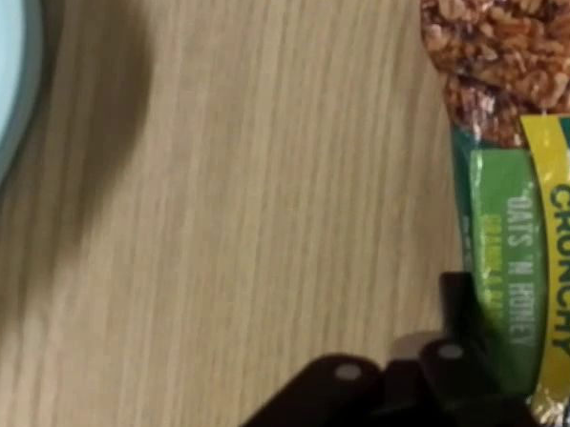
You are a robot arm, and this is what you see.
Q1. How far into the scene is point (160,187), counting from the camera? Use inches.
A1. 7.7 inches

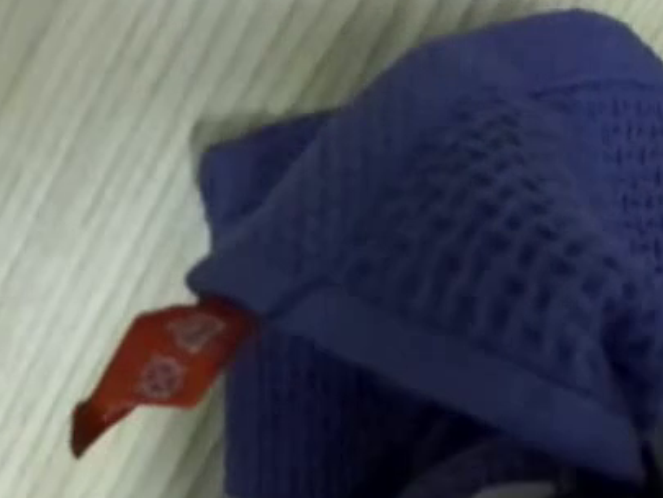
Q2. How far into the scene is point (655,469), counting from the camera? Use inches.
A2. 5.4 inches

